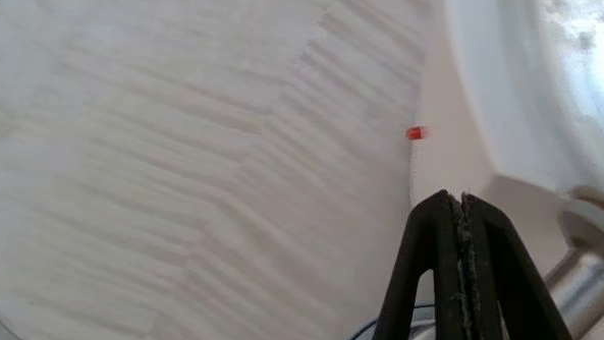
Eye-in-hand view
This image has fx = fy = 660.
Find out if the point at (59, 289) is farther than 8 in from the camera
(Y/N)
Y
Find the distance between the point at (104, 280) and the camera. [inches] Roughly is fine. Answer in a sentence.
The point at (104, 280) has a depth from the camera of 15 in.
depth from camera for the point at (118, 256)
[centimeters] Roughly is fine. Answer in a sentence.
The depth of the point at (118, 256) is 39 cm.
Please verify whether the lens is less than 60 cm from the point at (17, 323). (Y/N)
Y
